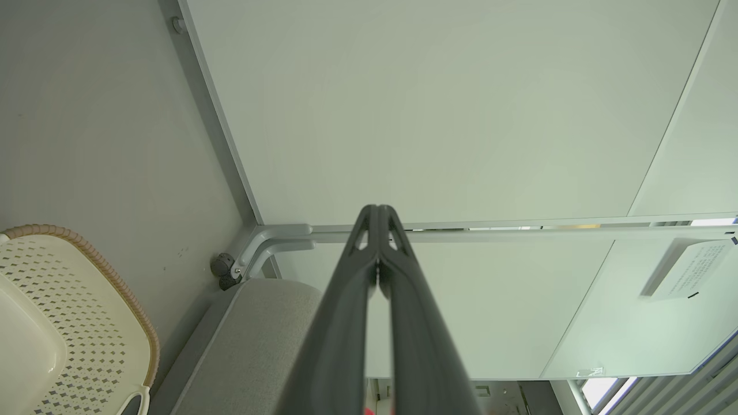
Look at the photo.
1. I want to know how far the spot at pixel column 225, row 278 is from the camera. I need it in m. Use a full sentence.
The spot at pixel column 225, row 278 is at a depth of 0.794 m.
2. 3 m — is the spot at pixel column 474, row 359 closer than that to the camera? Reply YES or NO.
YES
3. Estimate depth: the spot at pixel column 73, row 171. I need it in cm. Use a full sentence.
The spot at pixel column 73, row 171 is at a depth of 43.9 cm.
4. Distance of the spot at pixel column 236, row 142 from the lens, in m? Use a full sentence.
The spot at pixel column 236, row 142 appears at a camera distance of 0.773 m.
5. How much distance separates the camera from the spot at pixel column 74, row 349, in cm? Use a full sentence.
Seen from the camera, the spot at pixel column 74, row 349 lies at a depth of 40.1 cm.
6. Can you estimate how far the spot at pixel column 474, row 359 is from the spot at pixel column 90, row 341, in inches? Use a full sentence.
The straight-line distance between the spot at pixel column 90, row 341 and the spot at pixel column 474, row 359 is 56.1 in.
